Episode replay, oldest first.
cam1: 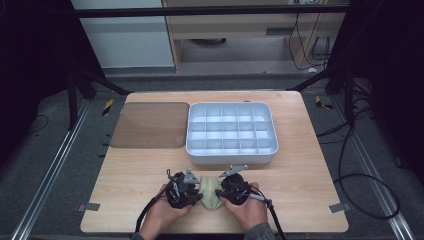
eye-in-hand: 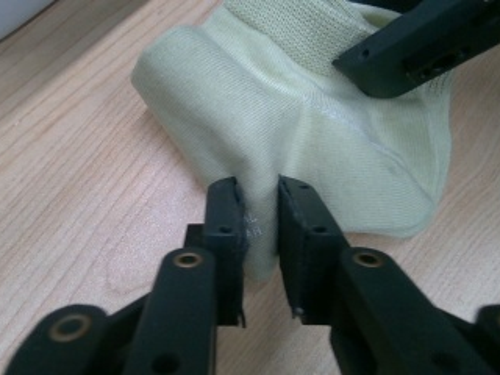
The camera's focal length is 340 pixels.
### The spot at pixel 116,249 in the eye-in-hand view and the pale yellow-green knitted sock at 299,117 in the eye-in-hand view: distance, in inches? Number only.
2.8

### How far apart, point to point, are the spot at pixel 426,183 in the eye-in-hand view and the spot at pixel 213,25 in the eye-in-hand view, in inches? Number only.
3.1

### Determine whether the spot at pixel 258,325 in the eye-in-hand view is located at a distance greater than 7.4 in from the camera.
No.

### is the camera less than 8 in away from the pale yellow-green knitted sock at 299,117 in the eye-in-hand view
Yes.

